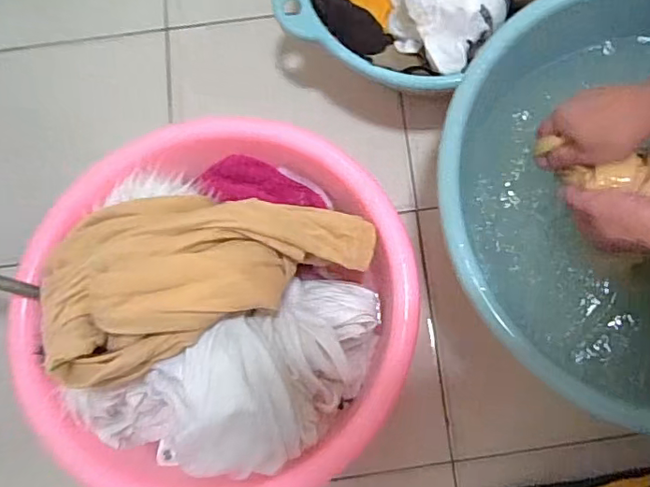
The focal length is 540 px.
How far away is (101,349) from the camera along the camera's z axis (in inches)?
18.62

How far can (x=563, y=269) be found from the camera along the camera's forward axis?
0.533 metres

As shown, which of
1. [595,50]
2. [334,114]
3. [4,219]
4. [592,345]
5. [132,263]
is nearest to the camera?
[132,263]

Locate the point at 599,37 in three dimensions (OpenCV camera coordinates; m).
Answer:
(0.302, -0.229, 0.559)

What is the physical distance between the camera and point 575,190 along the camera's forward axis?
0.481m

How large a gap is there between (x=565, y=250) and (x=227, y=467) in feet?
1.276

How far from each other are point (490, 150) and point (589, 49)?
0.559ft

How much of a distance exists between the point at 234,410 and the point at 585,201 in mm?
357

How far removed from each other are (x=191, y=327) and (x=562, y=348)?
0.343m

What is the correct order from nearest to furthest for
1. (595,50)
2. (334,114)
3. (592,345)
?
(592,345)
(595,50)
(334,114)

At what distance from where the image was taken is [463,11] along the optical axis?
1.791 feet

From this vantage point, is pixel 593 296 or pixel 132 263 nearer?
pixel 132 263

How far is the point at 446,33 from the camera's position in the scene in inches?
22.17

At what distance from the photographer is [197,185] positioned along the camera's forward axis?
0.579 metres

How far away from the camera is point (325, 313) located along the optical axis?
0.547m

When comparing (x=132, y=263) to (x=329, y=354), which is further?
(x=329, y=354)

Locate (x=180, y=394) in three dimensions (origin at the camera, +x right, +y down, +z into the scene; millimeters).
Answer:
(-116, 126, 482)

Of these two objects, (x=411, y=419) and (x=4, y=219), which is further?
(x=4, y=219)

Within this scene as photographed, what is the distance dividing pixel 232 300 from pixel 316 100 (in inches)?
14.31

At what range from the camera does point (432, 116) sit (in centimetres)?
68.1

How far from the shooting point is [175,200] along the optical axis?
1.831ft

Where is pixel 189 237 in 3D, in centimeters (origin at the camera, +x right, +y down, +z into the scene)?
(-10.8, -0.4, 48.2)

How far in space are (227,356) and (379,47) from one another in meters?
0.387
